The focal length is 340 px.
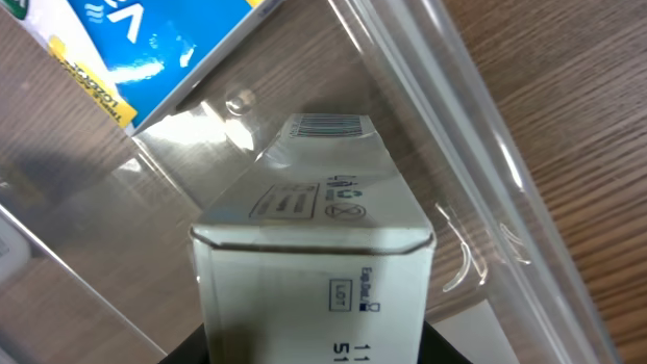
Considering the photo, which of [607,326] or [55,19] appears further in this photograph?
[607,326]

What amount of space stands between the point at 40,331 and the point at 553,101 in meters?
0.331

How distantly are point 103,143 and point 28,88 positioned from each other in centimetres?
4.1

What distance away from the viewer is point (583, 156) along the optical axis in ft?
0.484

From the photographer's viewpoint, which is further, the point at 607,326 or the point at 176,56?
the point at 607,326

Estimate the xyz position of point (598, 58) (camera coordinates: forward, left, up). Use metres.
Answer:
(0.132, -0.108, 0.049)

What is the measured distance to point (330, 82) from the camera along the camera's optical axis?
0.146 m

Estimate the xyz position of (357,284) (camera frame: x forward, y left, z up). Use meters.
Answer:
(0.054, -0.006, -0.017)

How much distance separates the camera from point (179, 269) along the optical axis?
195mm

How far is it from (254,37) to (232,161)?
0.058 metres

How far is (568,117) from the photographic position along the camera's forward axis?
0.142 meters

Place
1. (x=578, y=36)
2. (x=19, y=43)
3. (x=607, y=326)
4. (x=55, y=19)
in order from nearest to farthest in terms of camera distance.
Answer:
(x=55, y=19) < (x=578, y=36) < (x=19, y=43) < (x=607, y=326)

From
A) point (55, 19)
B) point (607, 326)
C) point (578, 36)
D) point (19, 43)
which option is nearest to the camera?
point (55, 19)

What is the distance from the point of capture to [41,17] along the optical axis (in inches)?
4.31

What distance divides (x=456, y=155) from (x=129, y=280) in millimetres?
197

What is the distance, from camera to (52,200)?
0.604 feet

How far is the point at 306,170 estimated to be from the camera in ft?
0.258

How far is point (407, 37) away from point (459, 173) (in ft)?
0.212

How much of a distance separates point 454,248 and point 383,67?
9.7cm

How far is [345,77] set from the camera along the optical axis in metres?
0.144

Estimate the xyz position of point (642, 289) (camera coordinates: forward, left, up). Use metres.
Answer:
(0.170, -0.162, -0.055)

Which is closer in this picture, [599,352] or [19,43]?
[19,43]

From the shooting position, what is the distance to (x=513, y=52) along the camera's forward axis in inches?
5.28
